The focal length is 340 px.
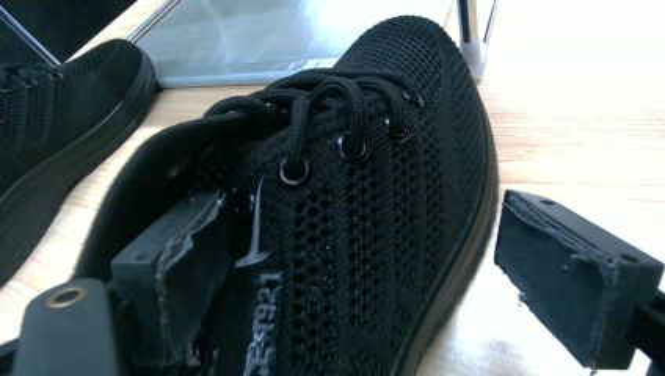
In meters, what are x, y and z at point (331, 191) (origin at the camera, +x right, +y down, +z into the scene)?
(0.000, 0.001, 0.109)

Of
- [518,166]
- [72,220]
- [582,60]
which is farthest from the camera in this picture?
[72,220]

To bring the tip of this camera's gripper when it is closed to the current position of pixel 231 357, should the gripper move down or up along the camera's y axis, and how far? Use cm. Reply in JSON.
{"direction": "down", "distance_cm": 3.7}

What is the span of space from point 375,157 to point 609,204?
0.109 metres

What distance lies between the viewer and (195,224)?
75 millimetres

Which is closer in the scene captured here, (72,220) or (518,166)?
(518,166)

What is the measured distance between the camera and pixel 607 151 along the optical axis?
0.517ft

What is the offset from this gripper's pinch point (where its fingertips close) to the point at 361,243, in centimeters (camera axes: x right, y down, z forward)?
(0.1, 1.1, -0.5)

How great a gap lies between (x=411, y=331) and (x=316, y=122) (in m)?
0.073

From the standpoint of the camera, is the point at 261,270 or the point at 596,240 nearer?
the point at 596,240

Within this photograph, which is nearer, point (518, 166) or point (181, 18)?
point (518, 166)

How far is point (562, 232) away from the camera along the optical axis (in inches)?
2.89

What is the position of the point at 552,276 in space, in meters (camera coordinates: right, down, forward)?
(0.049, 0.020, 0.075)

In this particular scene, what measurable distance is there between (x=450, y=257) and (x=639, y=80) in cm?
15.1

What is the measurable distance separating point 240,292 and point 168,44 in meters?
0.436

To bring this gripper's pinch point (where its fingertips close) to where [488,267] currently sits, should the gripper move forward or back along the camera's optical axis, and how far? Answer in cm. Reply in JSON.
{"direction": "forward", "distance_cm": 3.4}

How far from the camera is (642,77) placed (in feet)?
0.570

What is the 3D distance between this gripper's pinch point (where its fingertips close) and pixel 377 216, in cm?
0.7

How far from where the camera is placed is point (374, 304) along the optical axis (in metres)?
0.105

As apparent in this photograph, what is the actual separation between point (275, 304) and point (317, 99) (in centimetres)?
6.6

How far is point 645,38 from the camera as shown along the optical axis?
187mm

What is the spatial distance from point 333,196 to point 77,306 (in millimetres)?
70

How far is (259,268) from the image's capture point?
91 millimetres

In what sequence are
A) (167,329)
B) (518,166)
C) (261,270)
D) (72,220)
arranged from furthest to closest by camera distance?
(72,220) → (518,166) → (261,270) → (167,329)

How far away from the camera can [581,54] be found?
19.7 centimetres

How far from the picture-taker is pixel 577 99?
0.589 ft

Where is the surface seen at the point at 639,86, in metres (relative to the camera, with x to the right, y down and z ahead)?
(0.156, -0.051, 0.172)
